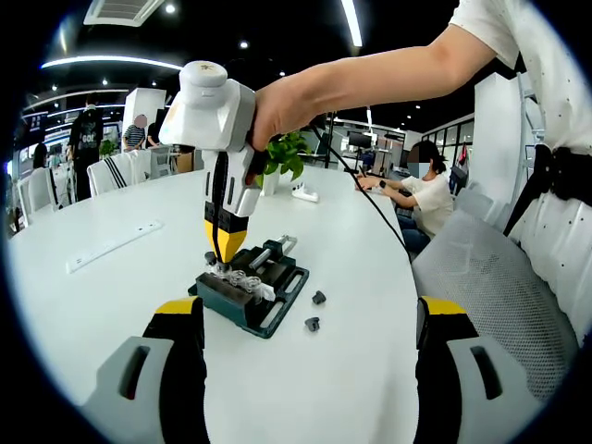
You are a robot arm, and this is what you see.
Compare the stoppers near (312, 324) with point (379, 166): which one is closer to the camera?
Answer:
the stoppers near (312, 324)
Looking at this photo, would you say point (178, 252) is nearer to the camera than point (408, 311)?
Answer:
nope
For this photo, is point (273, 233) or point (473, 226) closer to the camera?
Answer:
point (473, 226)
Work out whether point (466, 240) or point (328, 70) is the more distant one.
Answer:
point (466, 240)
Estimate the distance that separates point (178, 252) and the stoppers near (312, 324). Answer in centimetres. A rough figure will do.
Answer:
approximately 28cm
